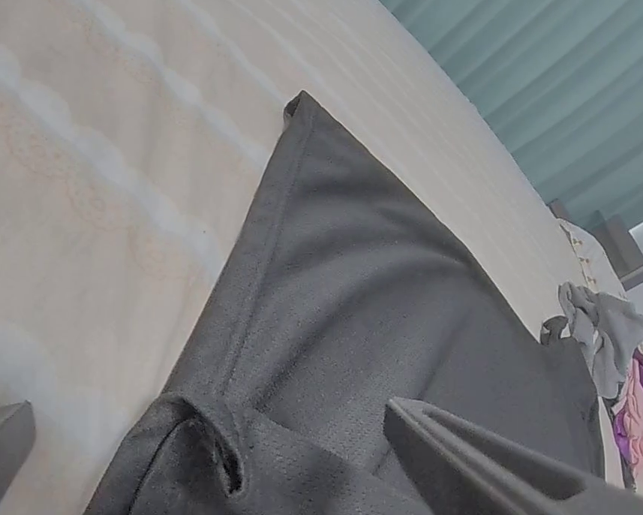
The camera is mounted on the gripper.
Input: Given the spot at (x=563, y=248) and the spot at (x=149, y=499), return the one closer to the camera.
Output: The spot at (x=149, y=499) is closer.
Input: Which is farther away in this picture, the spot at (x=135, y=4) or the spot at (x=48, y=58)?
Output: My answer is the spot at (x=135, y=4).
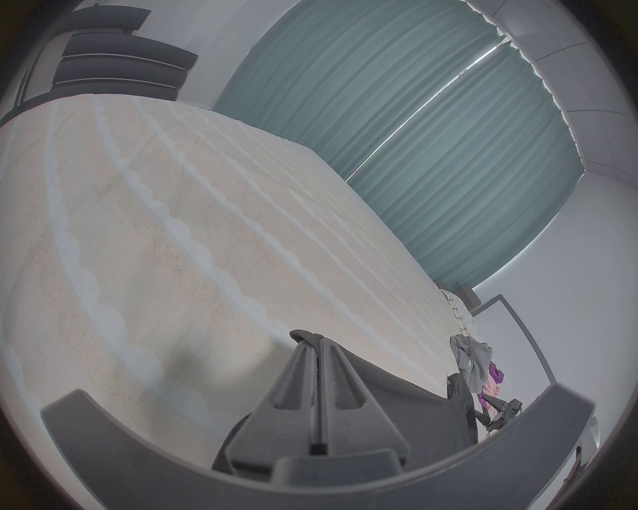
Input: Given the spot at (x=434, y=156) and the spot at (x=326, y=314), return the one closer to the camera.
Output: The spot at (x=326, y=314) is closer.
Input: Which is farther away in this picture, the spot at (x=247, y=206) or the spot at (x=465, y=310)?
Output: My answer is the spot at (x=465, y=310).
